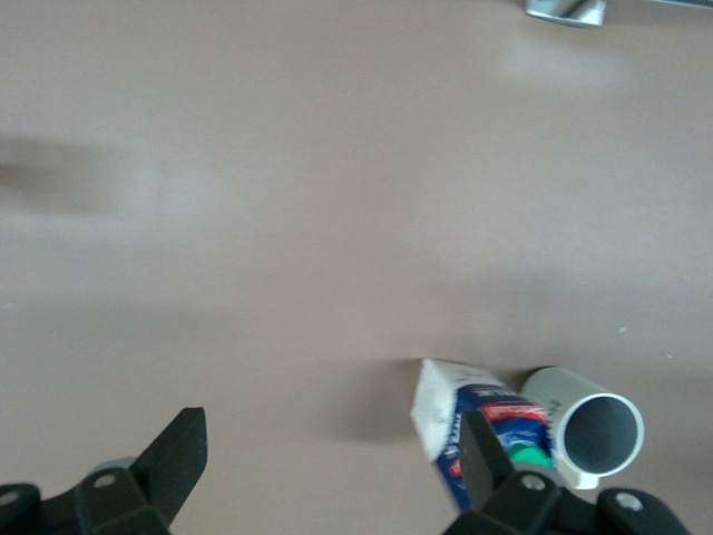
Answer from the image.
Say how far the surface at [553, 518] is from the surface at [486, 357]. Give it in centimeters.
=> 41.8 centimeters
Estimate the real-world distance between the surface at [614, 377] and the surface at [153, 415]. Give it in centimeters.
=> 53.7 centimeters
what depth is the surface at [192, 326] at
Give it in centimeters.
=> 47.9 centimeters
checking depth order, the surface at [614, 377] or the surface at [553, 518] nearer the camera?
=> The surface at [553, 518]
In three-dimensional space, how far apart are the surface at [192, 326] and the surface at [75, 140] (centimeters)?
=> 23.3 centimeters
